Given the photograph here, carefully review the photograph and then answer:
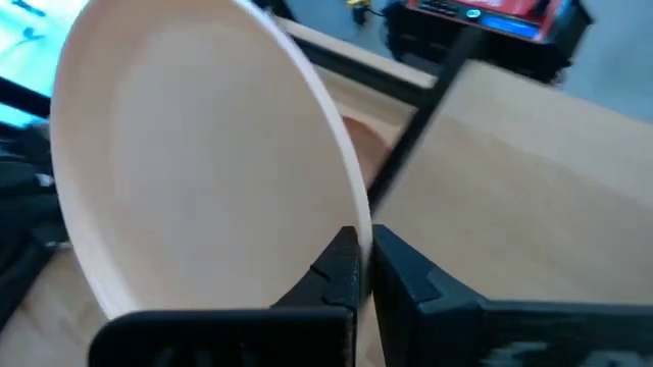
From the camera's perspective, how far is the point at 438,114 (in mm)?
242

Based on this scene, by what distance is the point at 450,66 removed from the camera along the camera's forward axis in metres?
0.246

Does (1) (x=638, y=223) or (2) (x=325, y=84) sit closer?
(1) (x=638, y=223)

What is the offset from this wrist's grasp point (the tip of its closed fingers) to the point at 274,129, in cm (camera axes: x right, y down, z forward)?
(-3.1, -3.8, 0.9)

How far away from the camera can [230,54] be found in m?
0.119

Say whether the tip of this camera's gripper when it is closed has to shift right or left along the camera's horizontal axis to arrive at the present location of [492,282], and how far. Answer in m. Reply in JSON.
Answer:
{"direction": "right", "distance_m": 0.091}

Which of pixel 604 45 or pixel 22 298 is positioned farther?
pixel 604 45

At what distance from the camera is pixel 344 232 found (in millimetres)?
97

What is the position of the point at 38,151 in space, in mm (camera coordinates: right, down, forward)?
(-473, -53, 525)

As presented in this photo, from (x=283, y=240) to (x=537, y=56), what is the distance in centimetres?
99.2

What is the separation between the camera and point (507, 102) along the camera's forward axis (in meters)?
0.231

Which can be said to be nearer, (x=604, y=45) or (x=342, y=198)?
(x=342, y=198)

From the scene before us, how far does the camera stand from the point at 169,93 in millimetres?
136

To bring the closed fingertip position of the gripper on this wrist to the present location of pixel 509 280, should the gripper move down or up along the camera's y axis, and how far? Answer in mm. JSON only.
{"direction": "down", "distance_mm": 42}

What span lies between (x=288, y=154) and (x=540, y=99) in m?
0.197

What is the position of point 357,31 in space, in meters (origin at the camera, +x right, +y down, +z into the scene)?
(0.110, -0.674, 1.446)

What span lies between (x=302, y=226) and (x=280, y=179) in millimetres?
19

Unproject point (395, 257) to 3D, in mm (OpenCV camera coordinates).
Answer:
(15, 18, 80)

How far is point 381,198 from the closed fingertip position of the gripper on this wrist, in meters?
0.132

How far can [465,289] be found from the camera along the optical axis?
6.5 centimetres

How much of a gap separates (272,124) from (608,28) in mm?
1554

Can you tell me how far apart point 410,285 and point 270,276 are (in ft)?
0.246

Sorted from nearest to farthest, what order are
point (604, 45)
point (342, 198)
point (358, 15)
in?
point (342, 198) → point (604, 45) → point (358, 15)

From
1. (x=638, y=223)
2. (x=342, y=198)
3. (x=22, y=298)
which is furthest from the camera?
(x=22, y=298)

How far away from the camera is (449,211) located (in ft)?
0.737

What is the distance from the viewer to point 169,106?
138 millimetres

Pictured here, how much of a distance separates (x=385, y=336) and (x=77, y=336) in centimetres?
56.3
